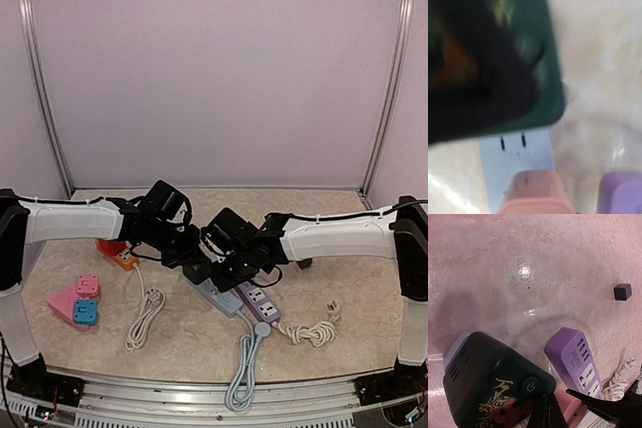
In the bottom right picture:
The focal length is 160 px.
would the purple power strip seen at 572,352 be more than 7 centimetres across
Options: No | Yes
No

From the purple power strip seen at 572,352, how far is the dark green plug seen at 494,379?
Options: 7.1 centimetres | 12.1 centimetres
12.1 centimetres

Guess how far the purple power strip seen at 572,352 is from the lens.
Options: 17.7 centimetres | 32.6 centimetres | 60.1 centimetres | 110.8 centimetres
17.7 centimetres

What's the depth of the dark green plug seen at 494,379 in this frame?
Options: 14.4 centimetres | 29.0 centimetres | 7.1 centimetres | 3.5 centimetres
7.1 centimetres

